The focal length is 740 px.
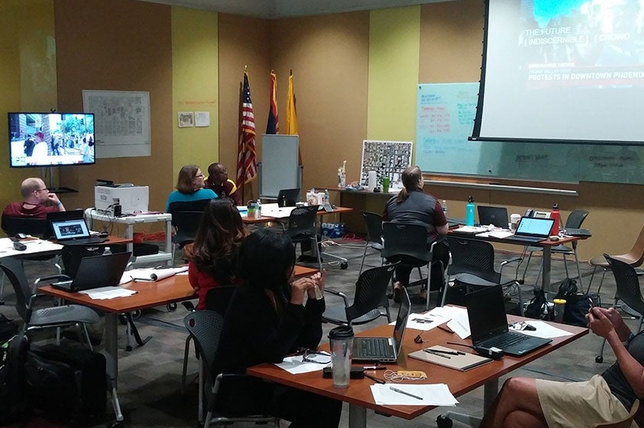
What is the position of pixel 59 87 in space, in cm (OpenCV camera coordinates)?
(-322, -154, 903)

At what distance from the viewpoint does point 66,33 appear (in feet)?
29.7

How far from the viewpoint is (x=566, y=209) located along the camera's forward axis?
8887mm

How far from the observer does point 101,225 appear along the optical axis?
8619mm

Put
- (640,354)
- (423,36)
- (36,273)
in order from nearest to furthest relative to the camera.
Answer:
(640,354), (36,273), (423,36)

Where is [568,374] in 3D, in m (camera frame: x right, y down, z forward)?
(1.65, 1.08, 4.93)

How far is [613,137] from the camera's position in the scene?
26.9 feet

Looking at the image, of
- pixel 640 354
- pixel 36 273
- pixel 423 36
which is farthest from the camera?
pixel 423 36

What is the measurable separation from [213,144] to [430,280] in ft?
17.8

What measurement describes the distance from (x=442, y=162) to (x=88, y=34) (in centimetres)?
486

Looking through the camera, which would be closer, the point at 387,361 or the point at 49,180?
the point at 387,361

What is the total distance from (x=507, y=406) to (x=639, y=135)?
5.89m

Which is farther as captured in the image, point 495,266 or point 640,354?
point 495,266

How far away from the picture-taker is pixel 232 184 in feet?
26.6

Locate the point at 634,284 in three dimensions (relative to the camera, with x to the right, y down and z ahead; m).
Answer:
(2.07, 0.47, 4.86)

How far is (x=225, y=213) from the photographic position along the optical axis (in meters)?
4.14

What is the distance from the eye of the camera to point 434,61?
9.83 metres

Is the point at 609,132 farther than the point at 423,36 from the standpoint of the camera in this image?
No

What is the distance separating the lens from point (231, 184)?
8.09m

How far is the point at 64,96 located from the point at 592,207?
21.5 feet

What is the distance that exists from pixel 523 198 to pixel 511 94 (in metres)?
1.32

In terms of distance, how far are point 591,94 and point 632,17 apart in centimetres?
92

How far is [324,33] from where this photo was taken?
1103cm
